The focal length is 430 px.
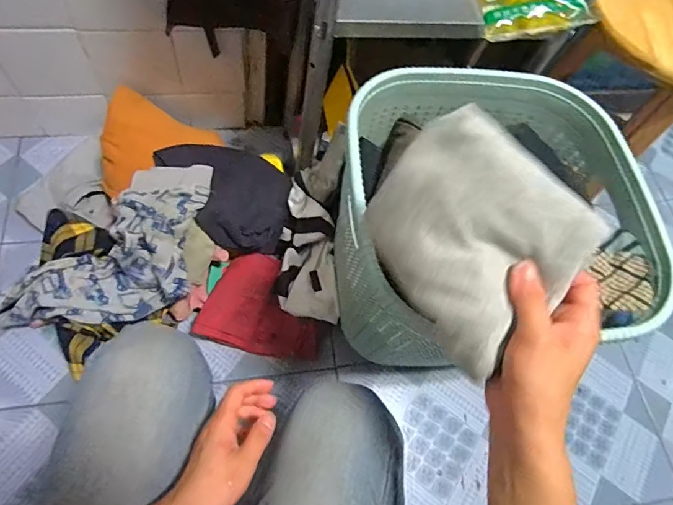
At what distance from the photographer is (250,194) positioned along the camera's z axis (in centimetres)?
72.7

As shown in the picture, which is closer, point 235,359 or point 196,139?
point 235,359

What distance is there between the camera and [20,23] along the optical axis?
66.9cm

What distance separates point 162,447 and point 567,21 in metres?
0.716

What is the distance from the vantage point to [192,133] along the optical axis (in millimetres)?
863

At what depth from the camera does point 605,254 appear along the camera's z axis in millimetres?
587

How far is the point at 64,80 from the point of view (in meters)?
0.782

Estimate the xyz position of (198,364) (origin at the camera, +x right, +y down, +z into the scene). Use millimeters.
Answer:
(-145, 116, 444)

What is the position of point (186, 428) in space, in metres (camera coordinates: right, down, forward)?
(-0.146, 0.171, 0.415)

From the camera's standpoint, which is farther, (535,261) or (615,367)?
(615,367)

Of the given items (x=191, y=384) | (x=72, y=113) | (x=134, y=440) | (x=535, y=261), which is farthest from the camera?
(x=72, y=113)

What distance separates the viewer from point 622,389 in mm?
859

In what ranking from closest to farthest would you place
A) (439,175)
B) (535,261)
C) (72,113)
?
1. (535,261)
2. (439,175)
3. (72,113)

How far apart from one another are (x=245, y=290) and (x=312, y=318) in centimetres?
13.0

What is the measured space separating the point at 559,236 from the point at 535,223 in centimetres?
1.7

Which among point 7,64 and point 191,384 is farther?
point 7,64

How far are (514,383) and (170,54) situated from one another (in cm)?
76.4

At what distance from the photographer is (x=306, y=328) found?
77.3 cm

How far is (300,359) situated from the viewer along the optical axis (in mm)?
769

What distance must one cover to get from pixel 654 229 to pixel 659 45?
10.59 inches

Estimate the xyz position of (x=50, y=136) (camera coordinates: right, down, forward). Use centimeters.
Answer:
(-60.3, -24.4, 86.4)

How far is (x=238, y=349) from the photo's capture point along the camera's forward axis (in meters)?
0.778

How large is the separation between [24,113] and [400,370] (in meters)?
0.896
